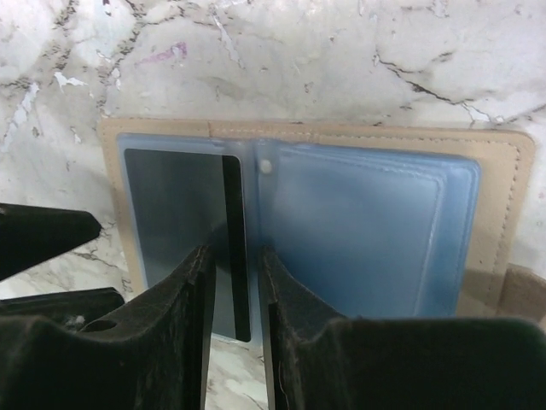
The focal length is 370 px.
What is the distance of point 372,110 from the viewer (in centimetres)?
11.8

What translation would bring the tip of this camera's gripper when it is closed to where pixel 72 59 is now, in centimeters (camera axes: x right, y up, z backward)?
(-7.4, 8.4, -0.9)

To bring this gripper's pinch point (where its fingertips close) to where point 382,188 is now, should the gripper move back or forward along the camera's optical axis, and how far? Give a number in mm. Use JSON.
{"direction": "back", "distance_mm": 30}

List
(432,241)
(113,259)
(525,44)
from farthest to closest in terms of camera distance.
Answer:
(113,259) → (432,241) → (525,44)

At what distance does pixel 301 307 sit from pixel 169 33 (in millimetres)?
110

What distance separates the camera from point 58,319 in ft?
0.338

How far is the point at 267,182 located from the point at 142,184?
63 mm

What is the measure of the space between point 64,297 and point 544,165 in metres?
0.143

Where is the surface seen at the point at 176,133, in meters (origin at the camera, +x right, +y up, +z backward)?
(-0.040, 0.029, -0.150)

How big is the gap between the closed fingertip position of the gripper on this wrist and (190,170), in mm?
38

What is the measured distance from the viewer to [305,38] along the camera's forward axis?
0.118 m

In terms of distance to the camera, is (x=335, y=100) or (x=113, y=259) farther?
(x=113, y=259)

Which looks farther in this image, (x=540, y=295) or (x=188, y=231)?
(x=188, y=231)

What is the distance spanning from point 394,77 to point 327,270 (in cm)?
6.9

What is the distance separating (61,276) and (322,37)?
208mm

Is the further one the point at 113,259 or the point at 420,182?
the point at 113,259

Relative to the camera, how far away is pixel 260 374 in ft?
0.599

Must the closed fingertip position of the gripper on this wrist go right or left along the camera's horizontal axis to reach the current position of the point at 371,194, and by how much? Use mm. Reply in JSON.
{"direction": "right", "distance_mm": 46}

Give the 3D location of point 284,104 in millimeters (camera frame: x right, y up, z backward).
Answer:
(4, 34, -128)

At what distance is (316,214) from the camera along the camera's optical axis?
0.431ft

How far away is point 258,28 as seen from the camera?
0.122 metres

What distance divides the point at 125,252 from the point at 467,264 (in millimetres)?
152

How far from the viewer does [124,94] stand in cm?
15.3

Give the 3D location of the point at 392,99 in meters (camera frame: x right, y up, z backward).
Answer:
(0.036, 0.032, -0.114)

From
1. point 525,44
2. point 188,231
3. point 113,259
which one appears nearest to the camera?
point 525,44

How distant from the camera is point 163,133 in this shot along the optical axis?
153 millimetres

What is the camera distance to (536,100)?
0.332 feet
